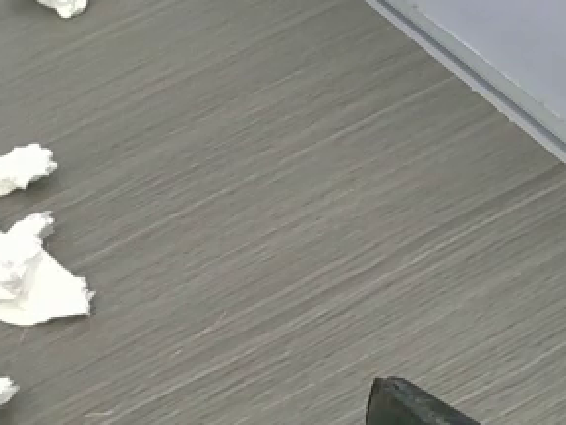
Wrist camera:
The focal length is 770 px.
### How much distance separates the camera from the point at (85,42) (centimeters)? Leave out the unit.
49.6

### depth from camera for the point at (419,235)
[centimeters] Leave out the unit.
35.7

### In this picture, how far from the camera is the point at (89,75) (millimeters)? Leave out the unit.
470

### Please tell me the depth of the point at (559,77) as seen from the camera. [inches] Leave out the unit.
17.7

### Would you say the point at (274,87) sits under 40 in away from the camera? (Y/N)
Y

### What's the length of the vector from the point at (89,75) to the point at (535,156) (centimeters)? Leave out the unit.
25.8

